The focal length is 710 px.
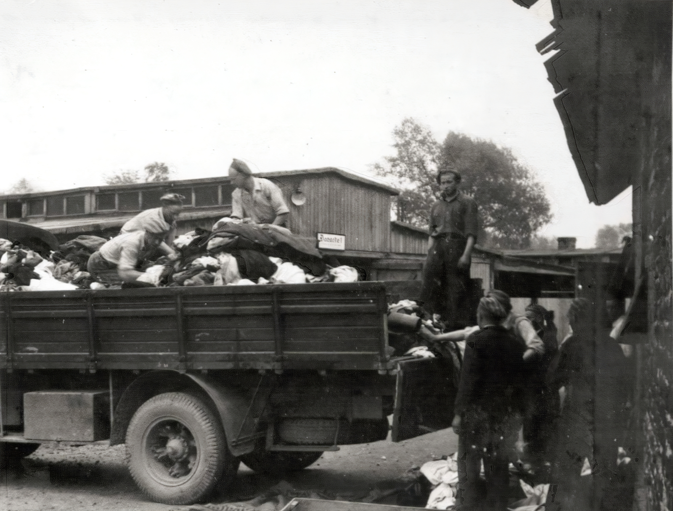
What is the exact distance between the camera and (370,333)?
506 cm

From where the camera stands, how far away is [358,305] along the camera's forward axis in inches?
200

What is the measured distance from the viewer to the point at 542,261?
5750 millimetres

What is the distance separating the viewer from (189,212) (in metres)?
9.34

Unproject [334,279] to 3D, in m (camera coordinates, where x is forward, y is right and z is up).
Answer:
(6.01, -0.02, -0.20)

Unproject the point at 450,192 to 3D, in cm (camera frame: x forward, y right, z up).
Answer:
(588, 95, 52)

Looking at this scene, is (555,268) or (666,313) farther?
(555,268)

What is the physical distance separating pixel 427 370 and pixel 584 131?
2069mm

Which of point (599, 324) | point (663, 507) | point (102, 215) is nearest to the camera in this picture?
point (663, 507)

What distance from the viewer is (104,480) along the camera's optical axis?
6.57 metres

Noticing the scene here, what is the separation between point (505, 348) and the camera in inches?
189

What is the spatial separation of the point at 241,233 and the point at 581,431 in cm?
309

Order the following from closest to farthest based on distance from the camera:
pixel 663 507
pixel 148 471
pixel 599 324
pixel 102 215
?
pixel 663 507
pixel 599 324
pixel 148 471
pixel 102 215

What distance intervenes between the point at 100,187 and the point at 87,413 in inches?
184

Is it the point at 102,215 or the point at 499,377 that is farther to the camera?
the point at 102,215

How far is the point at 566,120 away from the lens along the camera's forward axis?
506cm

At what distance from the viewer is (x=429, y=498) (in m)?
5.30

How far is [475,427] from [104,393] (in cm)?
311

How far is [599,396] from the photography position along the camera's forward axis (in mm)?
4648

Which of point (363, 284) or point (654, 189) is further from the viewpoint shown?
point (363, 284)

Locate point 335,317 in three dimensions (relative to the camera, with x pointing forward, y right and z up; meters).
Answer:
(5.17, -0.01, -0.45)

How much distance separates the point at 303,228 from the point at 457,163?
2.38 metres

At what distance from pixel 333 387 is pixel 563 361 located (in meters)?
1.68
